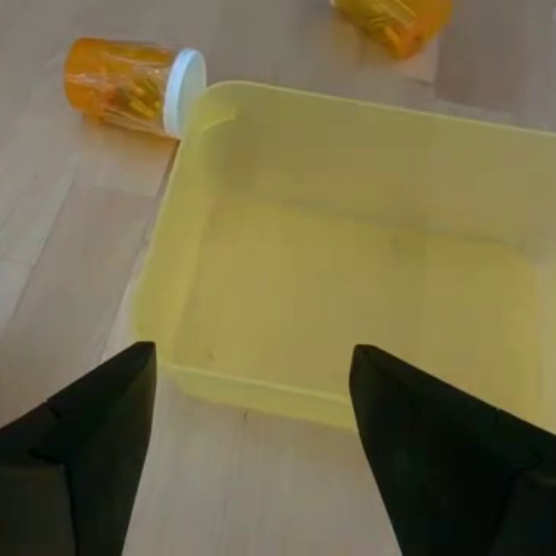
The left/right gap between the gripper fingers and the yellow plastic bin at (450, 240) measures 114 millimeters to the right.
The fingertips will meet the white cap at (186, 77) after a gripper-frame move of 23 millimeters to the left, 67 millimeters up and 174 millimeters forward.
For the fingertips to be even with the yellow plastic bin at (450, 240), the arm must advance 154 millimeters.
